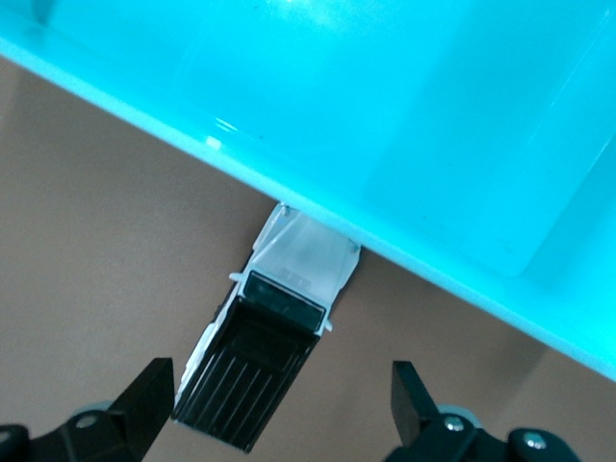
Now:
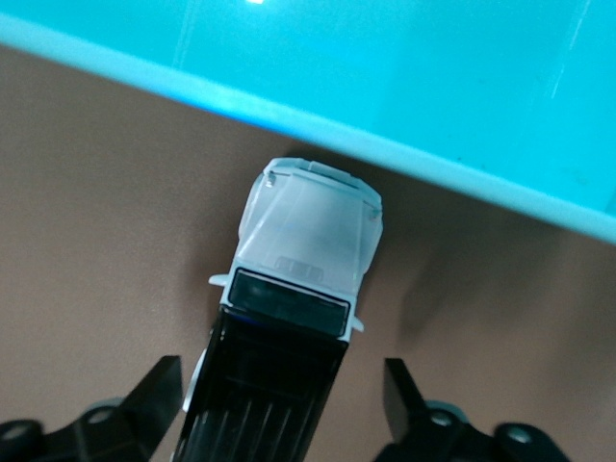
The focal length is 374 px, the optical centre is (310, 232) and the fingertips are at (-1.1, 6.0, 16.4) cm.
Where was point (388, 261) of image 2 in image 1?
[359, 282]
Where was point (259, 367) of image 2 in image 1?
[257, 343]
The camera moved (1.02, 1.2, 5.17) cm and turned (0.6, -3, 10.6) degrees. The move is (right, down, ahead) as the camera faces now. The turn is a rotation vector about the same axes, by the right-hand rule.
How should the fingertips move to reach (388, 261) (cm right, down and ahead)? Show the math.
Match in image 1: (359, 282)
Lens distortion: small
Without the rotation = (359, 282) rotated by (-0.6, 3, -10.6) degrees = (388, 275)
Shift in y = 275 − 261 = 14 px
Pixels from centre = 275 − 232 = 43 px
Depth = (focal length × move down − pixels from centre × move ahead) / shift = (374 × 1.2 − 43 × 5.17) / 14 = (448.8 − 222.31) / 14 = 226.49 / 14 = 16.2 cm
Right of the camera = (x − centre x) × depth / focal length = (388 − 310) × 16.2 / 374 = 3.4 cm
Down from the camera = (y − centre y) × depth / focal length = (261 − 232) × 16.2 / 374 = 1.3 cm
Offset = (right, down, depth) − fingertips = (3.4, 1.3, 16.2) − (-1.1, 6.0, 16.4) = (4.5, -4.7, -0.2) cm
Is that point where the fingertips would close? no
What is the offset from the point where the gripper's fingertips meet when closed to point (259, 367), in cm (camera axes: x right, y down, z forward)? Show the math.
Match in image 1: (257, 343)
Lens distortion: small
Without the rotation = (257, 343) rotated by (-0.6, 3, -10.6) degrees = (298, 353)
Shift in x = 298 − 259 = 39 px
Pixels from centre = 298 − 310 = -12 px
Depth = (focal length × move right − pixels from centre × move ahead) / shift = (374 × 1.02 − (-12) × 5.17) / 39 = (381.48 − (-62.04)) / 39 = 443.52 / 39 = 11.4 cm
Right of the camera = (x − centre x) × depth / focal length = (259 − 310) × 11.4 / 374 = -1.6 cm
Down from the camera = (y − centre y) × depth / focal length = (367 − 232) × 11.4 / 374 = 4.1 cm
Offset = (right, down, depth) − fingertips = (-1.6, 4.1, 11.4) − (-1.1, 6.0, 16.4) = (-0.5, -1.9, -5.0) cm
Is that point where the fingertips would close? no
